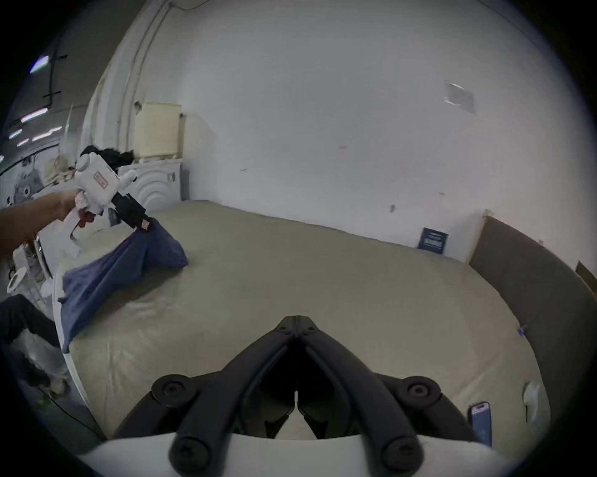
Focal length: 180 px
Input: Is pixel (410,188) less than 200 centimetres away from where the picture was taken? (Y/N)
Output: Y
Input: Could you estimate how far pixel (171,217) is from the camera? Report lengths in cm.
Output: 86.0 centimetres
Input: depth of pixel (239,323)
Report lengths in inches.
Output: 13.6 inches
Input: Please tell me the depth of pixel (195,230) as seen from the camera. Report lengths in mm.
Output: 760 millimetres
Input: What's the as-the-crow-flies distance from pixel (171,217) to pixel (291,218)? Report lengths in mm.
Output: 749 millimetres
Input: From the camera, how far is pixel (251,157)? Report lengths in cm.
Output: 109.5 centimetres
